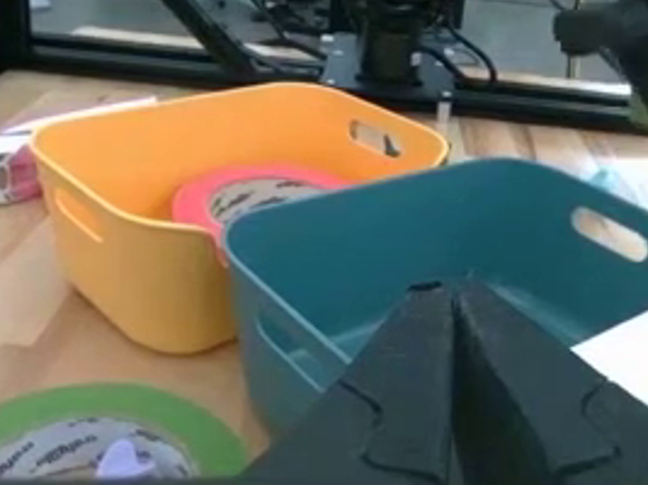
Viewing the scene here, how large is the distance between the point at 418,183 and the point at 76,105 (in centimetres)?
39.2

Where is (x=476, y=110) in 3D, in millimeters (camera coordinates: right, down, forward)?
(147, -127, 733)

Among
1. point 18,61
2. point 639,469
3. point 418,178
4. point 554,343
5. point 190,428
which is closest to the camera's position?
point 639,469

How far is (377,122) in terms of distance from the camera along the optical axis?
481 mm

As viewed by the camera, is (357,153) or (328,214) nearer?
(328,214)

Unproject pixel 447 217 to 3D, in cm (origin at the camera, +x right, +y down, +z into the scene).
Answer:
(6.8, -1.4, 42.2)

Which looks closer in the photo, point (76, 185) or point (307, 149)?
point (76, 185)

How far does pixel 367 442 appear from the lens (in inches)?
2.50

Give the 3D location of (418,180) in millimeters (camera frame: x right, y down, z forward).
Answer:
(49, -32, 400)

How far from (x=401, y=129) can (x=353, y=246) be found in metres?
0.110

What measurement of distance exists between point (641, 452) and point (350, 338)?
34.1 centimetres

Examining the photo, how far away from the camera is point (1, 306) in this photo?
414mm

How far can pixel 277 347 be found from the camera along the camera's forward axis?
0.304 metres

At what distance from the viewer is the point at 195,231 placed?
1.143 ft

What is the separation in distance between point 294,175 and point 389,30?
0.914 ft

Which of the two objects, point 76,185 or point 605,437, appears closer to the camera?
point 605,437

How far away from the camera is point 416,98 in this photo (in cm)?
71.7

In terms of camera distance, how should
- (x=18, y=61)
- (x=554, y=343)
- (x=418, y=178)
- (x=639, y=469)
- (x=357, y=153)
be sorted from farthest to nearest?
1. (x=18, y=61)
2. (x=357, y=153)
3. (x=418, y=178)
4. (x=554, y=343)
5. (x=639, y=469)

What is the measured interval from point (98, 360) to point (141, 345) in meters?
0.021

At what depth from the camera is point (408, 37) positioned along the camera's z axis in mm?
715

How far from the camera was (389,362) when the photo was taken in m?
0.078

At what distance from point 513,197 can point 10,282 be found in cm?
27.7

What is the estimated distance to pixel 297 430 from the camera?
67 mm
